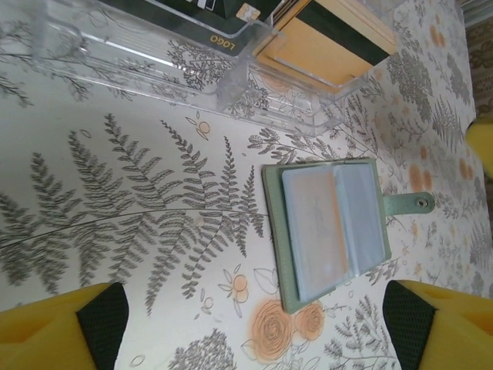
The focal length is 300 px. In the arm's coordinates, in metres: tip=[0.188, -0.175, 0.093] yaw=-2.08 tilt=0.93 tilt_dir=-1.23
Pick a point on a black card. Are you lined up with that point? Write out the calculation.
Black card: at (196, 31)
Going straight down, the gripper lands at: (150, 277)
Gap right in the picture: about 0.004 m
Gap up in the picture: about 0.124 m
Picture right, in the arm's axes = (cos(yaw), sin(yaw)) = (cos(-2.08), sin(-2.08)) = (-0.487, -0.873)
Picture up, in the arm's axes = (-sin(yaw), cos(yaw)) = (0.873, -0.487)
Move = gap right * picture right + gap up * picture up = 0.004 * (-0.487, -0.873) + 0.124 * (0.873, -0.487) = (0.106, -0.064) m
New position = tip + move = (0.188, -0.175) + (0.106, -0.064) = (0.294, -0.239) m
Distance to move = sqrt(0.106^2 + (-0.064)^2) = 0.124 m
Lined up (within 0.02 m)? 0.124 >= 0.02, so no
